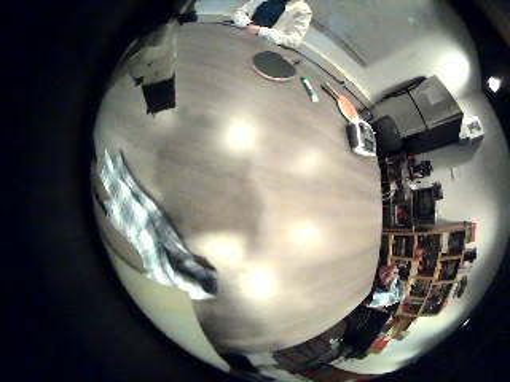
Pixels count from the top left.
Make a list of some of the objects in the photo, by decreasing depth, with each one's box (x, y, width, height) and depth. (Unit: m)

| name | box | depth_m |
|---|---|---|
| white electronic device | [347, 119, 29, 37] | 0.437 |
| black ping pong paddle | [253, 51, 47, 30] | 0.301 |

